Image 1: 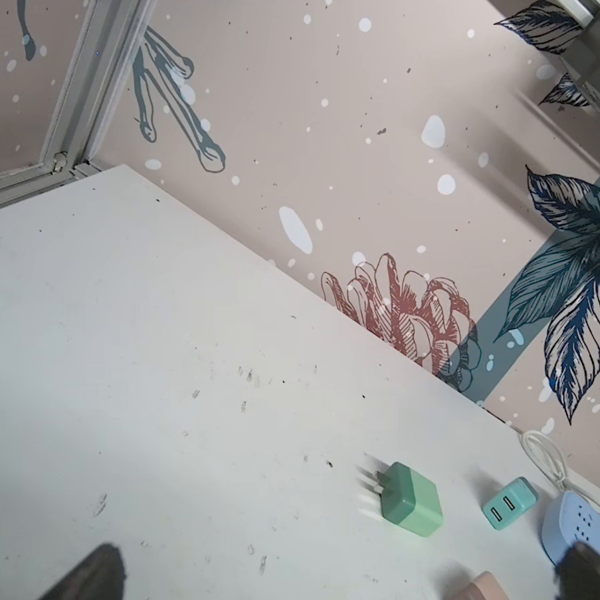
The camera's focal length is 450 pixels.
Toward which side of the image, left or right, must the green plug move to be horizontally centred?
Left

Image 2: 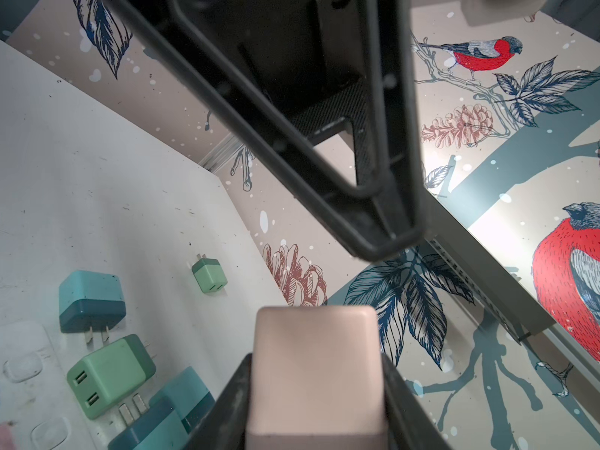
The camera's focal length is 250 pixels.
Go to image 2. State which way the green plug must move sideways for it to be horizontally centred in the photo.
Right

